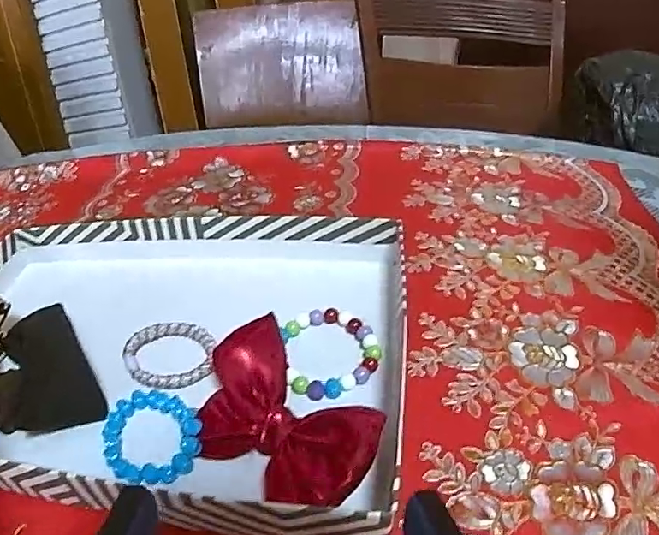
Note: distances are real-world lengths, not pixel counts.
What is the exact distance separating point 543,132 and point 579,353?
2.442 feet

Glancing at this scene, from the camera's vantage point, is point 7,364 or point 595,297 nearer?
point 7,364

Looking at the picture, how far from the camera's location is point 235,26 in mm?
984

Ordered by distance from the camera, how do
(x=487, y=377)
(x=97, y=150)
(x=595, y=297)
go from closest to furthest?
(x=487, y=377) < (x=595, y=297) < (x=97, y=150)

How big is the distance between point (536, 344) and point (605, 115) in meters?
0.580

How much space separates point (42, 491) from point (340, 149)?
45.1 cm

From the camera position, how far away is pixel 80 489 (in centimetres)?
20.4

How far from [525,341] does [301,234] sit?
172mm

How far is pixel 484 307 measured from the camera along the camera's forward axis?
343 millimetres

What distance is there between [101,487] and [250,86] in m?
0.966

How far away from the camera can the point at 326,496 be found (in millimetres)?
217

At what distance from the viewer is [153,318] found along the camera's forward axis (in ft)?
1.123

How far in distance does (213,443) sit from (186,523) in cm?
4.6

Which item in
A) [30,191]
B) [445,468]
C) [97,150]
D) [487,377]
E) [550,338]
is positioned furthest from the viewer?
[97,150]

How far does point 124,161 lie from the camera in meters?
0.585

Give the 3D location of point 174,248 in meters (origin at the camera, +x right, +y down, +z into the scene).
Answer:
(-0.120, -0.017, 0.397)

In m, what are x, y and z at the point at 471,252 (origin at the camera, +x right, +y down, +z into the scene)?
(0.110, -0.014, 0.401)

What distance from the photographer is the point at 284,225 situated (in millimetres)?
377

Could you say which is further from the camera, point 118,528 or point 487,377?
point 487,377

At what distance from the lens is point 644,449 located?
24.0cm

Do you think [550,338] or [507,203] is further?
[507,203]

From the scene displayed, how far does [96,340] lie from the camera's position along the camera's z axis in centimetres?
32.7

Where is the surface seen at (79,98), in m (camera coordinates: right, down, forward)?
(-0.594, -0.442, 1.142)
